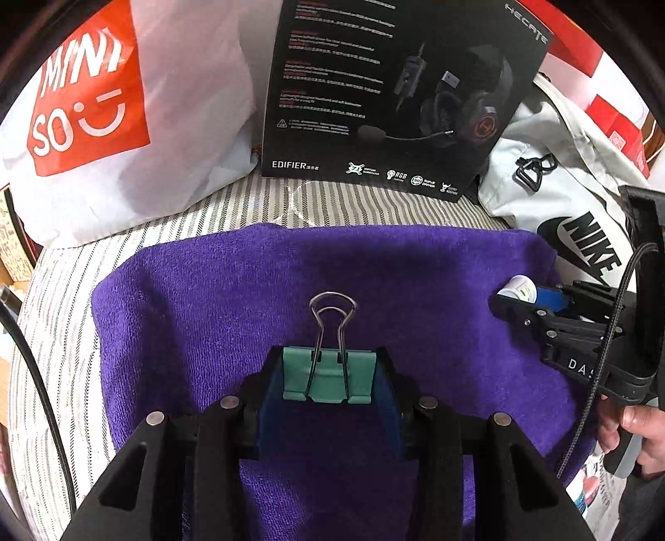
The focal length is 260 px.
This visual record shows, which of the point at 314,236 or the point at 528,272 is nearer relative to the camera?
the point at 314,236

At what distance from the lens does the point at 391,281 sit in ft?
0.515

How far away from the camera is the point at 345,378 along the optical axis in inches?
4.39

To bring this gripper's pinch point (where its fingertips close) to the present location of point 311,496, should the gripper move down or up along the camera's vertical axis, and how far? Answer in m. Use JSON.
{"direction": "down", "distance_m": 0.063}

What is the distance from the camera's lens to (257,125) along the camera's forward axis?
0.166m

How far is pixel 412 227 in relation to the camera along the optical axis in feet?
0.488

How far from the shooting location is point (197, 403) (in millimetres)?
102

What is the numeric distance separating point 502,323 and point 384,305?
0.106 metres

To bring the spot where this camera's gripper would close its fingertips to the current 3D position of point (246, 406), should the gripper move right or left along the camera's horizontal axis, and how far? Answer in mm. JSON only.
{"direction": "left", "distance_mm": 26}

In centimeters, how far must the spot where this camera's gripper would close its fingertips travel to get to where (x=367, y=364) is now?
2.5

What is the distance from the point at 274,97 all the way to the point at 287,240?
0.112 meters

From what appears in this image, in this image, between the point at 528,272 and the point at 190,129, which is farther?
the point at 528,272

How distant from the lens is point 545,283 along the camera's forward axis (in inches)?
7.06

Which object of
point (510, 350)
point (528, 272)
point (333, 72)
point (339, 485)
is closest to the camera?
point (339, 485)

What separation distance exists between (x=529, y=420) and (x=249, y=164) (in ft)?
0.989

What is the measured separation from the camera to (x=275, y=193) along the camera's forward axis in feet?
0.640

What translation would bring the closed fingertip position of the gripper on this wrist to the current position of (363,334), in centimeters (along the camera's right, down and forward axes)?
(2.0, -0.9, 0.9)

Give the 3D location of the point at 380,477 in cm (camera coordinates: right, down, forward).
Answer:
(2.6, 9.4, 10.1)

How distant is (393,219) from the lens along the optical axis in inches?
8.19

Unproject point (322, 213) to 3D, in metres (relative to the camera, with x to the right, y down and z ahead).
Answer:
(-0.005, -0.059, 0.195)

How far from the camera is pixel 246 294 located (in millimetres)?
126

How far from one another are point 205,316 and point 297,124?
149mm

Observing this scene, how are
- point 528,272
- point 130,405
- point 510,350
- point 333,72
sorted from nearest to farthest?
point 130,405, point 333,72, point 510,350, point 528,272

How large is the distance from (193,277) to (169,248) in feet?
0.067

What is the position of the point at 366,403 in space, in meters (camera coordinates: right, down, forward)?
(0.018, 0.056, 0.114)

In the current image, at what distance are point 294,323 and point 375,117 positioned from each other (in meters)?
0.162
